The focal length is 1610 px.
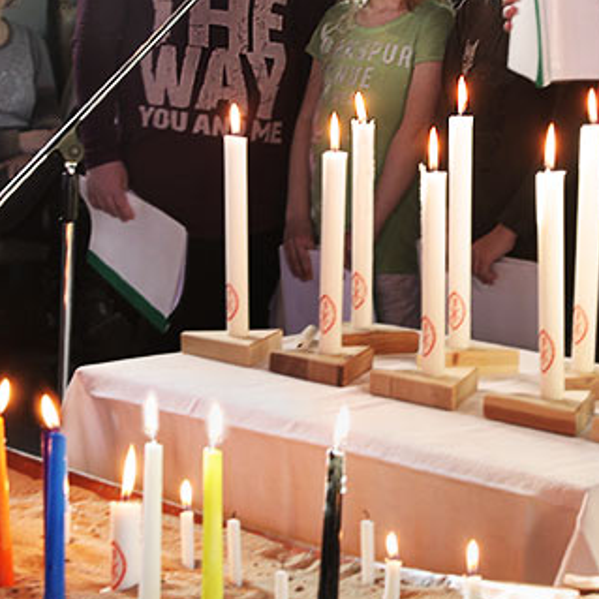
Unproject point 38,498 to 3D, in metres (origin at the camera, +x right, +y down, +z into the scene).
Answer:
(-0.27, 0.21, 1.70)

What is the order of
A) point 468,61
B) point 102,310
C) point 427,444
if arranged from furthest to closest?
point 102,310, point 468,61, point 427,444

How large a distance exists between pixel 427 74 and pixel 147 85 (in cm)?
56

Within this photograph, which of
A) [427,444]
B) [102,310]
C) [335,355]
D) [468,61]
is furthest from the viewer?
[102,310]

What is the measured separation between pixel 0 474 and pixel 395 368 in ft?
1.70

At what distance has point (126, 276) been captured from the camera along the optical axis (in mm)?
3110

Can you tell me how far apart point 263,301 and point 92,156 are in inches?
18.2

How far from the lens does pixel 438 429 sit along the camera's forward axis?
1655 mm

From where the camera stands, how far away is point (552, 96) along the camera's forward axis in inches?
110

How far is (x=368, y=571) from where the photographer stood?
1.47 m

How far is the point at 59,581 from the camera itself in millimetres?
1377

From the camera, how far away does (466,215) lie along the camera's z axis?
176cm

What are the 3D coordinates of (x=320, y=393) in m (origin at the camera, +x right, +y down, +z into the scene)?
(0.02, 0.11, 1.82)

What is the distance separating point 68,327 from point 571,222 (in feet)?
4.01

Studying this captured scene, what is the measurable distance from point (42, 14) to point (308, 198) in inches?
90.1

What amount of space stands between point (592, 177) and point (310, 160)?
57.3 inches

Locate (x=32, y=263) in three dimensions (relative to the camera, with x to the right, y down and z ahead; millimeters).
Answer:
(-766, -103, 4632)

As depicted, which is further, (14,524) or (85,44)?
(85,44)

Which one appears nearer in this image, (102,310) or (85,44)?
(85,44)

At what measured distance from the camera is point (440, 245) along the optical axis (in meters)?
1.73

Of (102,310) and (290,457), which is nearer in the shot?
(290,457)

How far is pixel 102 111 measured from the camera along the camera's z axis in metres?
3.11

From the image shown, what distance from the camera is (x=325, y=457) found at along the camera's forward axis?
166cm
